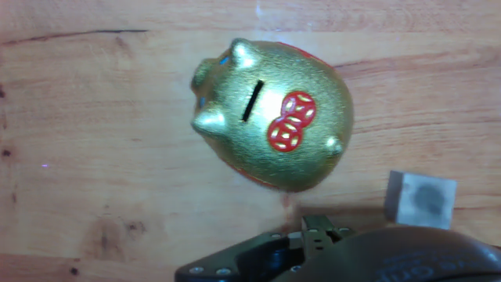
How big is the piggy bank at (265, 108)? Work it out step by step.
Actual span ≈ 15.4 cm
Edge pixels: (195, 73), (345, 148)
Apparent span = √((345 - 195)² + (148 - 73)²) = 168 px
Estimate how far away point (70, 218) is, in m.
0.427
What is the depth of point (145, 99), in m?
0.417
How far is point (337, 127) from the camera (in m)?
0.295
